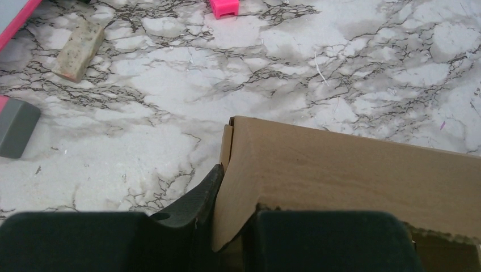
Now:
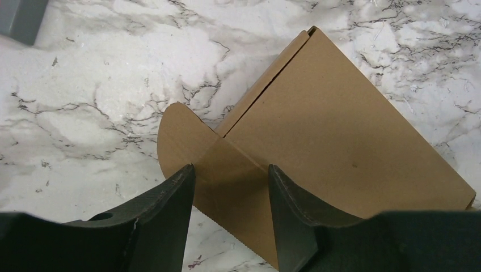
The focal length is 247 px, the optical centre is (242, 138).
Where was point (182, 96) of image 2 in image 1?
[159, 187]
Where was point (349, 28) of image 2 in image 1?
[308, 106]
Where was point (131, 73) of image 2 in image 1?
[110, 171]
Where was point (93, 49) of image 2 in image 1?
[75, 154]
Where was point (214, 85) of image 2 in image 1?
[189, 173]
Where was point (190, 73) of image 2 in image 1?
[165, 165]
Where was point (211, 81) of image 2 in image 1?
[186, 170]
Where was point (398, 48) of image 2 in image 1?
[357, 117]
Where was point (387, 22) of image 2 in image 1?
[341, 98]
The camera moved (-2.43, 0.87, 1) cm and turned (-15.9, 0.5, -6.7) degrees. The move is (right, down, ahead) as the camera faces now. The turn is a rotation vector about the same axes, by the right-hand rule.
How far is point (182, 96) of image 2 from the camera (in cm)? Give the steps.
In image 1: (159, 187)
Lens distortion: small
Corrected for the turn = (159, 187) rotated by (15.9, -0.5, 6.7) degrees = (156, 108)
Parallax in x = 156 - 182 = -26 px
Pixels from centre = 156 - 242 = -86 px
Depth = (focal length · move right - pixels from centre · move ahead) / parallax = (247 · (-2.43) - (-86) · 1) / (-26) = (-600.21 - (-86)) / (-26) = -514.21 / (-26) = 19.8 cm
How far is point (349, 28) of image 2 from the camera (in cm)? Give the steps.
In image 1: (308, 106)
Lens distortion: small
Corrected for the turn = (308, 106) rotated by (15.9, -0.5, 6.7) degrees = (318, 41)
Parallax in x = 318 - 349 = -31 px
Pixels from centre = 318 - 242 = 76 px
Depth = (focal length · move right - pixels from centre · move ahead) / parallax = (247 · (-2.43) - 76 · 1) / (-31) = (-600.21 - 76) / (-31) = -676.21 / (-31) = 21.8 cm
